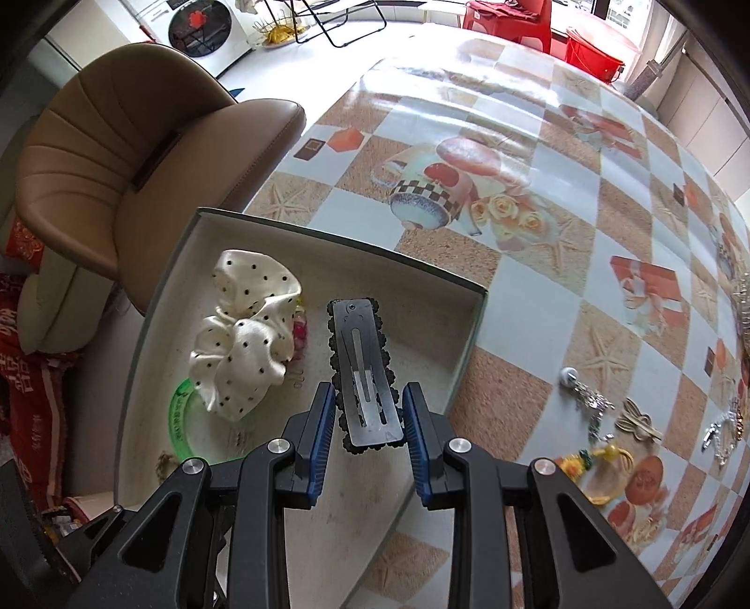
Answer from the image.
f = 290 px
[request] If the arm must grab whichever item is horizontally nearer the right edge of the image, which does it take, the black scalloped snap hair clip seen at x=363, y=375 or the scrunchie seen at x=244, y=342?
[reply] the black scalloped snap hair clip
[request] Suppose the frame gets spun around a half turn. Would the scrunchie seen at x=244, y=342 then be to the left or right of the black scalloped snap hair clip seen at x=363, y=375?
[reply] right
